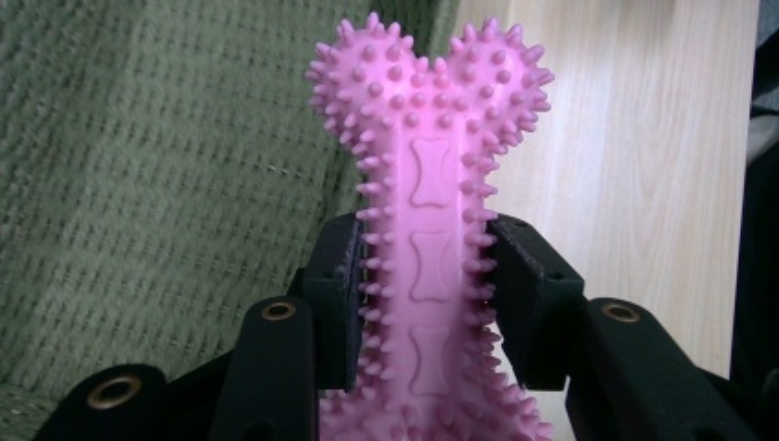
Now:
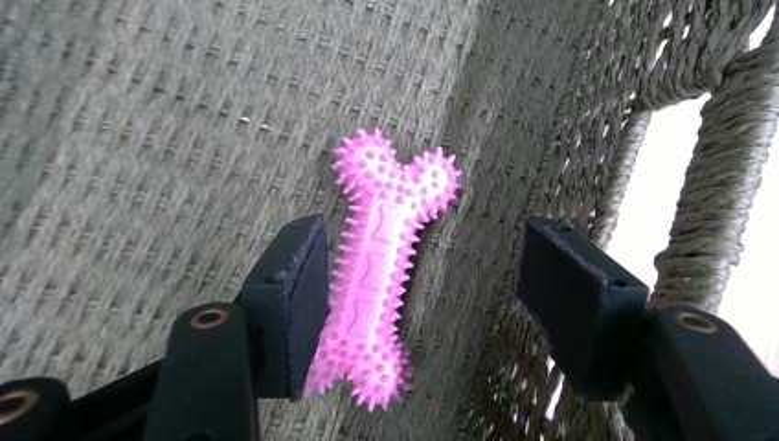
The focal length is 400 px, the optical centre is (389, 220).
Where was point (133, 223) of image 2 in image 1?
[133, 227]
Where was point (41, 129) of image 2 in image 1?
[75, 173]
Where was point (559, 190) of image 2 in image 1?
hidden
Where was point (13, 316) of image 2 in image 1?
[62, 295]
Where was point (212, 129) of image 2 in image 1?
[180, 160]
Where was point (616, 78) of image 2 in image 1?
hidden
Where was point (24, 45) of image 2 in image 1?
[65, 122]
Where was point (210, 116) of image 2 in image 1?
[179, 151]
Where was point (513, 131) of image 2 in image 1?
hidden
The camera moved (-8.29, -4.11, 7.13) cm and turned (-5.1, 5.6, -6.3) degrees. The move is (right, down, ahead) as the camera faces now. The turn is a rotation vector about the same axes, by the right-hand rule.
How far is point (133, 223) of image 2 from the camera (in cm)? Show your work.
In image 1: (133, 227)
Lens distortion: small
With the camera's turn undone = (133, 227) rotated by (5.1, -5.6, 6.3) degrees = (75, 158)
Parallax in y = 158 - 223 = -65 px
Pixels from centre = 158 - 220 = -62 px
Depth = (focal length * move down - pixels from centre * move ahead) / parallax = (400 * (-4.11) - (-62) * 7.13) / (-65) = (-1644 - (-442.06)) / (-65) = -1201.94 / (-65) = 18.5 cm
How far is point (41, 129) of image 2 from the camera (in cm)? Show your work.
In image 1: (75, 173)
Lens distortion: small
With the camera's turn undone = (75, 173) rotated by (5.1, -5.6, 6.3) degrees = (9, 90)
Parallax in y = 90 - 129 = -39 px
Pixels from centre = 90 - 220 = -130 px
Depth = (focal length * move down - pixels from centre * move ahead) / parallax = (400 * (-4.11) - (-130) * 7.13) / (-39) = (-1644 - (-926.9)) / (-39) = -717.1 / (-39) = 18.4 cm
